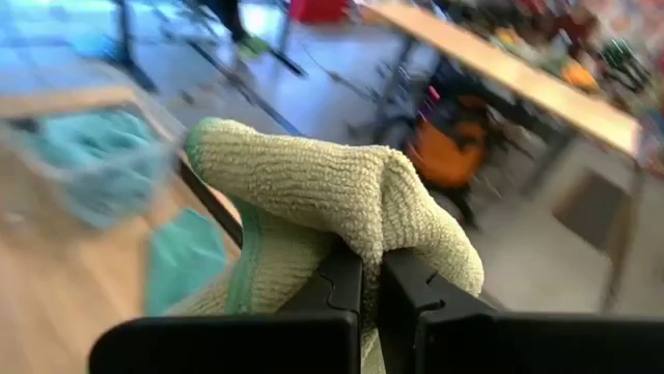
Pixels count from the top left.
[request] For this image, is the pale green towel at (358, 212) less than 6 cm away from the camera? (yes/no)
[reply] no
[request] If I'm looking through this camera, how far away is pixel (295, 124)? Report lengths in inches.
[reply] about 100.7 in
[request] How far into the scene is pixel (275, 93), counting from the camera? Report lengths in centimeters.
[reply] about 280.4 cm
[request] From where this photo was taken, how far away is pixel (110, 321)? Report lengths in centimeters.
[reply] about 42.2 cm
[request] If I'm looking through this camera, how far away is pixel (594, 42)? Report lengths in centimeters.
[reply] about 251.2 cm
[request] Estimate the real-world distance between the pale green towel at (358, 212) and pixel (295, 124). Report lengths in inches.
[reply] about 99.9 in
